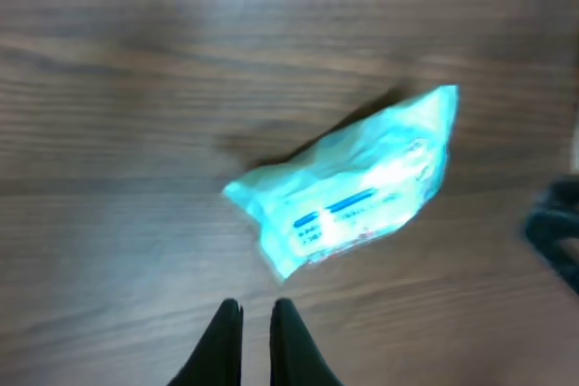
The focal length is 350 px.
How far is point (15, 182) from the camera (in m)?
0.189
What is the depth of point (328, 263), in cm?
25.5
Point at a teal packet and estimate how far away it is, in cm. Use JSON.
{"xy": [330, 199], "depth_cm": 18.8}
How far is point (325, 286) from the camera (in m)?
0.264
